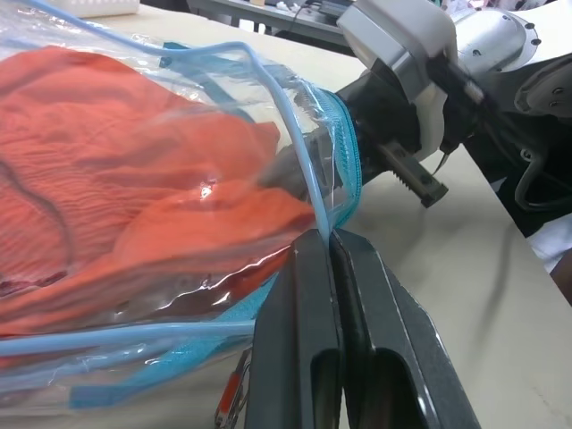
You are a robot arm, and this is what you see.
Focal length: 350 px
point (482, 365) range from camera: 16.5 cm
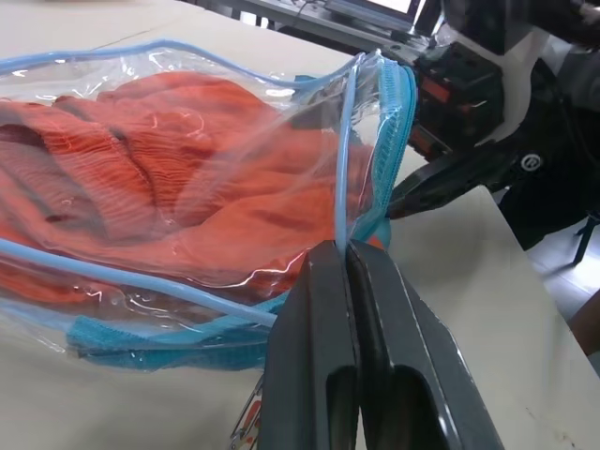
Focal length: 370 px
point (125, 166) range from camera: 15.3 cm
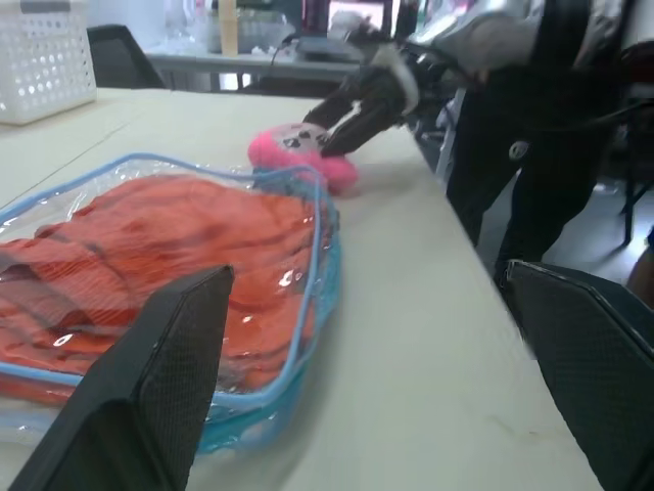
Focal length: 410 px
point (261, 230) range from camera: 26.2 cm
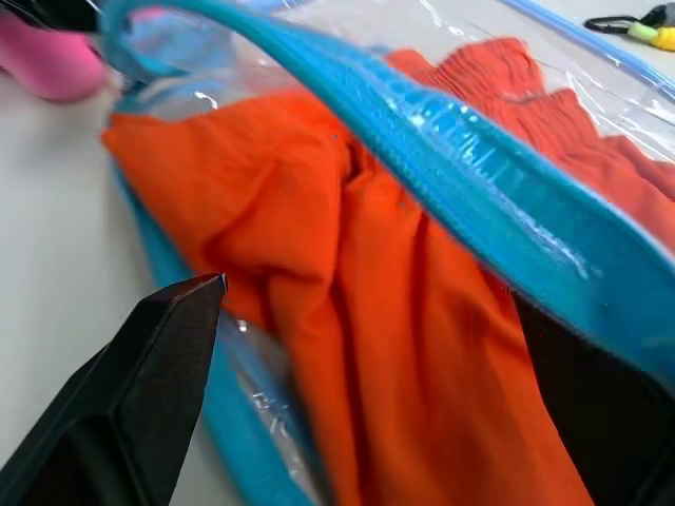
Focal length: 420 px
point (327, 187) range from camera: 11.6 cm
